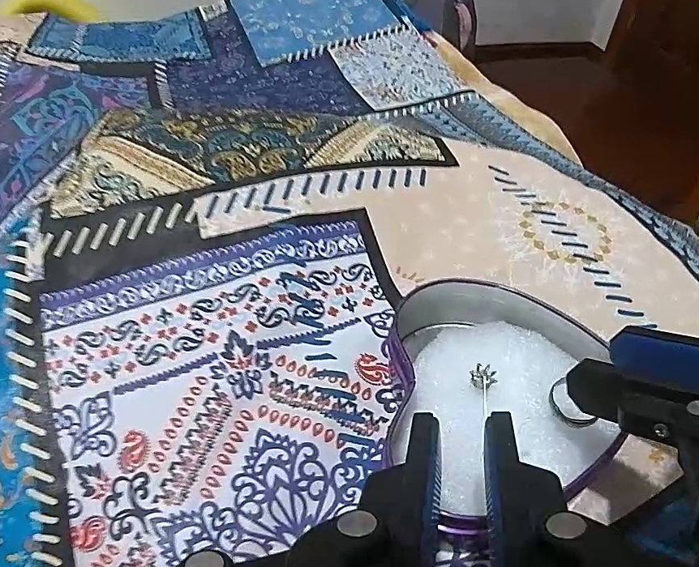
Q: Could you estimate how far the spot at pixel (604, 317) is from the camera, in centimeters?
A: Around 21.8 cm.
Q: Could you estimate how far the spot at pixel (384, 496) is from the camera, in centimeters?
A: Around 9.0 cm.
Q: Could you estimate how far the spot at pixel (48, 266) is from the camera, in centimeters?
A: Around 21.0 cm.
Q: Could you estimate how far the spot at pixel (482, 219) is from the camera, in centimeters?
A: Around 26.9 cm.
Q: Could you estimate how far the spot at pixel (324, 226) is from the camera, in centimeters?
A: Around 24.8 cm.
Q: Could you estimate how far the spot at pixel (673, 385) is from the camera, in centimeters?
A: Around 11.5 cm.
